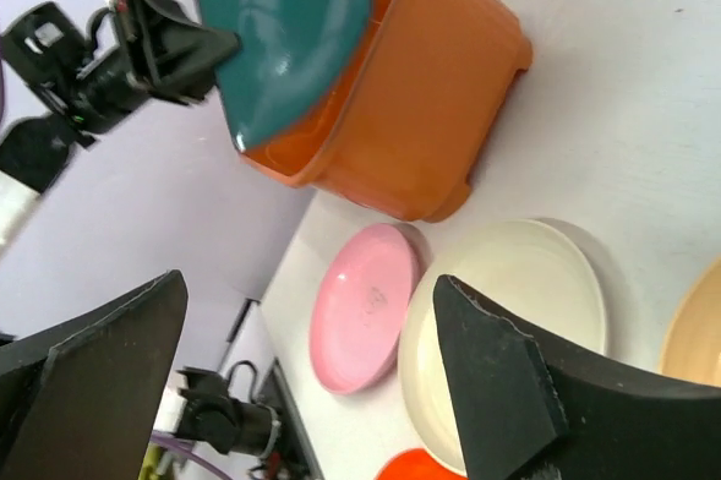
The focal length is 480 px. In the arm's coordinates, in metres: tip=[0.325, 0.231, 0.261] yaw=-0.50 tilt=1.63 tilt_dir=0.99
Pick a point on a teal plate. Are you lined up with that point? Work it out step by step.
Teal plate: at (287, 15)
Where the gripper would land if lowered straight down: (711, 448)
Gap right in the picture ~ -0.029 m
Gap up in the picture ~ 0.258 m
Picture right, in the arm's axes = (cos(yaw), sin(yaw)) = (cos(-0.50), sin(-0.50)) = (0.878, -0.479)
Picture up, in the arm's axes = (-sin(yaw), cos(yaw)) = (0.479, 0.878)
Move = gap right * picture right + gap up * picture up = -0.029 * (0.878, -0.479) + 0.258 * (0.479, 0.878) = (0.098, 0.240) m
Goal = tip + move = (0.325, 0.231) + (0.098, 0.240) = (0.423, 0.471) m
Length of the move = sqrt(0.098**2 + 0.240**2) = 0.259 m
Lined up (within 0.02 m)? 0.259 >= 0.02, so no
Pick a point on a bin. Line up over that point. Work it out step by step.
Bin: at (415, 137)
Where the gripper would land if lowered straight down: (711, 448)
Gap right in the picture ~ -0.065 m
Gap up in the picture ~ 0.271 m
Picture right, in the arm's axes = (cos(yaw), sin(yaw)) = (cos(-0.50), sin(-0.50)) = (0.878, -0.479)
Picture up, in the arm's axes = (-sin(yaw), cos(yaw)) = (0.479, 0.878)
Move = gap right * picture right + gap up * picture up = -0.065 * (0.878, -0.479) + 0.271 * (0.479, 0.878) = (0.073, 0.269) m
Goal = tip + move = (0.325, 0.231) + (0.073, 0.269) = (0.398, 0.500) m
Length of the move = sqrt(0.073**2 + 0.269**2) = 0.279 m
Already lined up (within 0.02 m)? 0.279 >= 0.02, so no
